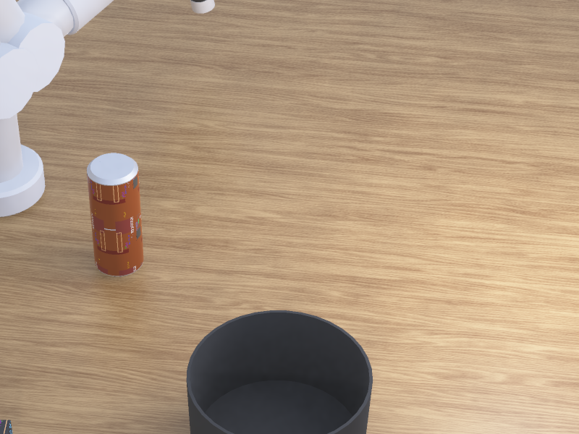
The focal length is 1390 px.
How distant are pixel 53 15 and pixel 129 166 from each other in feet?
0.71

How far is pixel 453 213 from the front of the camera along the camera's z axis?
159.9 cm

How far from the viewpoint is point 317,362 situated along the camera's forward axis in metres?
1.36

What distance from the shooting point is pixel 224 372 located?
1350mm

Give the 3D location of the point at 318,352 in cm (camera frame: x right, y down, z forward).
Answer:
(2.8, 13.2, 134.8)

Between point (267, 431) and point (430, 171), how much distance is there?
0.46 m

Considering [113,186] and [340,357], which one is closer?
[340,357]

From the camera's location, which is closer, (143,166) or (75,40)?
(143,166)

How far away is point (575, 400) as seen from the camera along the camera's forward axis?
1.38 meters

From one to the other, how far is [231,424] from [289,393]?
7.0 cm

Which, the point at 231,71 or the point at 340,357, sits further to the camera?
the point at 231,71

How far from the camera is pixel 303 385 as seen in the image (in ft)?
4.53

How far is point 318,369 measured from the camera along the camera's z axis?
1.36 metres

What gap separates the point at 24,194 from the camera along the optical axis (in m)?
1.57

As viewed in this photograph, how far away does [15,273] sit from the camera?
150.3 centimetres

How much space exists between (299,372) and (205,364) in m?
0.11

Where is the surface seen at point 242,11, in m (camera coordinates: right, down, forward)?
(-0.066, -0.286, 1.928)

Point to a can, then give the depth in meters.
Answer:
[115,214], 1.441 meters
